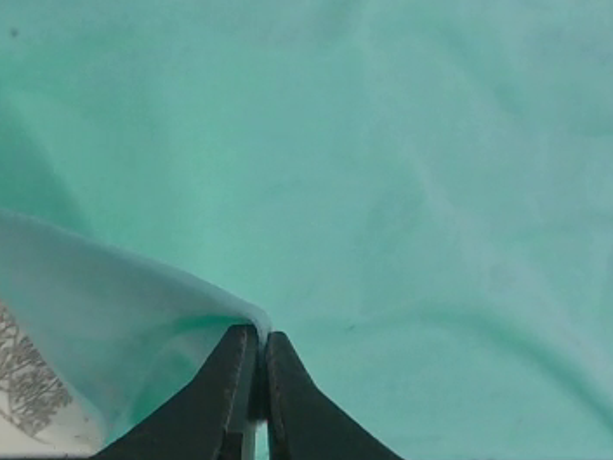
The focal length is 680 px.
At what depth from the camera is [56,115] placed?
23.1 centimetres

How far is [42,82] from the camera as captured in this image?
0.225 metres

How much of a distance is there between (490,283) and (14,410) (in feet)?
0.871

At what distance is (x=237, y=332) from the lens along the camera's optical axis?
13.8 cm

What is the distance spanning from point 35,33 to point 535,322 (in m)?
0.346

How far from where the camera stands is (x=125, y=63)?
0.240m

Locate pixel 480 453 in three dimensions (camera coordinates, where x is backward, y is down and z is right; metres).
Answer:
(-0.457, 0.150, 0.116)

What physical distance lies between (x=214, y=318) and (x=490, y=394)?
1.052ft

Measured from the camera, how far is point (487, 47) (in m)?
0.340

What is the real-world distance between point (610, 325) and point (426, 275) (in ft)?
0.680

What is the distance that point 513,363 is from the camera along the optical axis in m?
0.441

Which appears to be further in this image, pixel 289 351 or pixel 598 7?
pixel 598 7

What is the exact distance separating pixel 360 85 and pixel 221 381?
218 mm

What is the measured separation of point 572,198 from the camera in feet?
1.382

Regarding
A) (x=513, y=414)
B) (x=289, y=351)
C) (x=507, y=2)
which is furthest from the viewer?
(x=513, y=414)

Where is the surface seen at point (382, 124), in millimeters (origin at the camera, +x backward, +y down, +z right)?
(-318, -48, 35)

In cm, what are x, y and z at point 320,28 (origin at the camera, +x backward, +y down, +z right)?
(-28.3, -8.2, 0.5)

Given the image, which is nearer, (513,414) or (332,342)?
(332,342)

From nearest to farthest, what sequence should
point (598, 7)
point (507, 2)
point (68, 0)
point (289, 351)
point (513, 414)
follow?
1. point (289, 351)
2. point (68, 0)
3. point (507, 2)
4. point (598, 7)
5. point (513, 414)

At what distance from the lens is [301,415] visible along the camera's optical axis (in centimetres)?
9.2

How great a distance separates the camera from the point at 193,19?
0.820 ft

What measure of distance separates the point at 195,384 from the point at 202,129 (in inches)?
6.83

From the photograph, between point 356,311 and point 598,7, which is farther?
point 598,7
